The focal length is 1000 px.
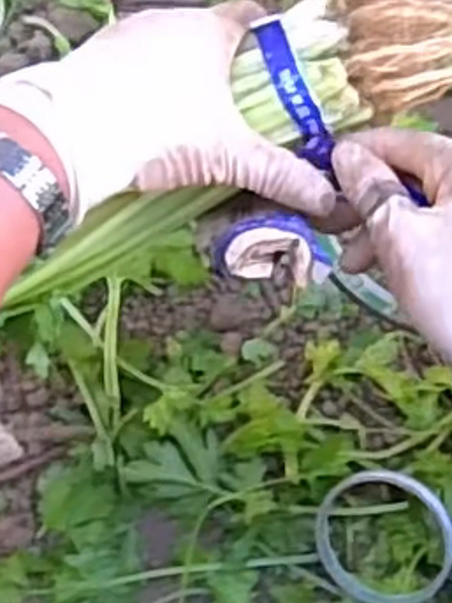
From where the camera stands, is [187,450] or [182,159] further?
[187,450]

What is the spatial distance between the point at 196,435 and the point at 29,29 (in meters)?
0.294

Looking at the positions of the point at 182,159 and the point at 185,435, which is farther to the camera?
the point at 185,435

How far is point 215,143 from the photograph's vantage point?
393 mm

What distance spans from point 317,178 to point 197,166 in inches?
2.10

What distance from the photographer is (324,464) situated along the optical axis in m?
0.608

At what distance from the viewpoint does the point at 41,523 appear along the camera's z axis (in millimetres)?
624

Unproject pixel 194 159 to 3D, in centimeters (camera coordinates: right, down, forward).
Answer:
(-1.2, -5.5, 38.7)

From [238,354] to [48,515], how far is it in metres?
0.155

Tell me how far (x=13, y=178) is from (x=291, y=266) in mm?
115

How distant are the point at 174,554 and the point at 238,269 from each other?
0.299 metres

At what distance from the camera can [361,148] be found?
0.409m

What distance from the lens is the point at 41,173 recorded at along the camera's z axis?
1.113ft

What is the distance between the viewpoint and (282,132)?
412 millimetres

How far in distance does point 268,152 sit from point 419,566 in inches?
12.18

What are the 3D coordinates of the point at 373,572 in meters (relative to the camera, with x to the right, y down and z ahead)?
(0.092, 0.169, 0.617)

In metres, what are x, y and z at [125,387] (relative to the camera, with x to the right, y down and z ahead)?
(-0.062, 0.054, 0.631)

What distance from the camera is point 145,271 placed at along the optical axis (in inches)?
25.53

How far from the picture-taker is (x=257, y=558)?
628 millimetres

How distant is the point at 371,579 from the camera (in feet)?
2.015
